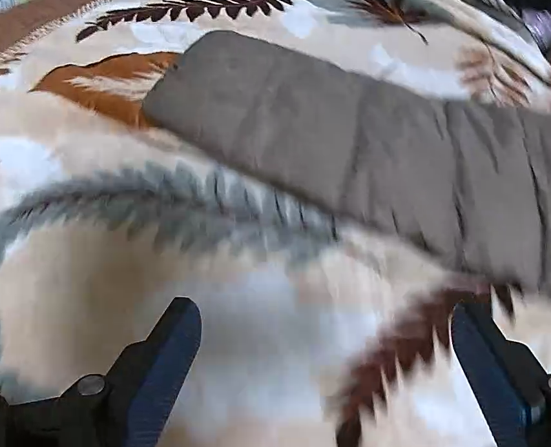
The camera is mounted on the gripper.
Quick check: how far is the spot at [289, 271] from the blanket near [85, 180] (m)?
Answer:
Approx. 0.142 m
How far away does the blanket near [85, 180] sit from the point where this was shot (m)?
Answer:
Approx. 0.235 m
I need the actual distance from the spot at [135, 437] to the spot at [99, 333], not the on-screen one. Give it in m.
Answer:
Approx. 0.134 m
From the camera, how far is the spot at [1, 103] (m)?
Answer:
Approx. 0.248 m
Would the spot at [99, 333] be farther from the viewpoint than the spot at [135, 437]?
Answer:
Yes
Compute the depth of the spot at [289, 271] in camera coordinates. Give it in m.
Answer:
Approx. 0.230 m
